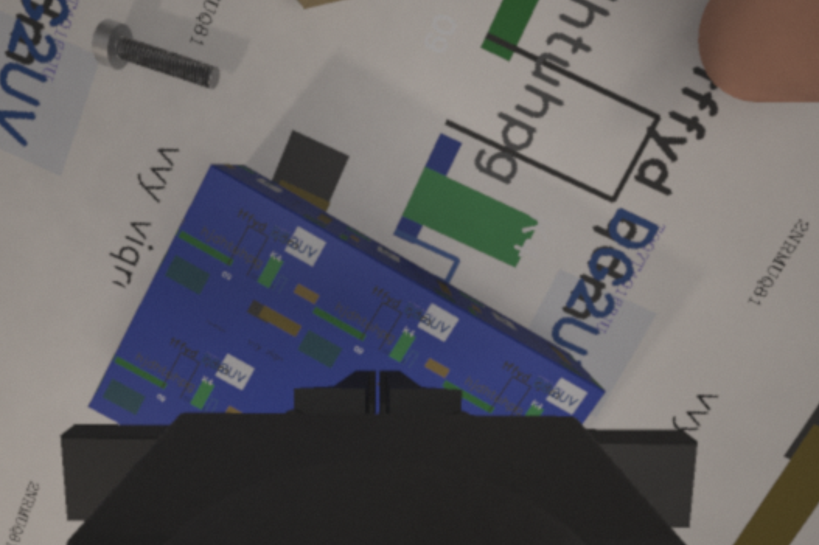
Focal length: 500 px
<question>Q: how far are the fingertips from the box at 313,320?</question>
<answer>4.7 cm</answer>
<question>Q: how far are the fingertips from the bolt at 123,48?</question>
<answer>17.1 cm</answer>
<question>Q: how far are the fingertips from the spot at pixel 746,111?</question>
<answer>19.8 cm</answer>
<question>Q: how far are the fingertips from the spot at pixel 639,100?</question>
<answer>16.7 cm</answer>
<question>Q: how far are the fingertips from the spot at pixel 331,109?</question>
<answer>12.5 cm</answer>
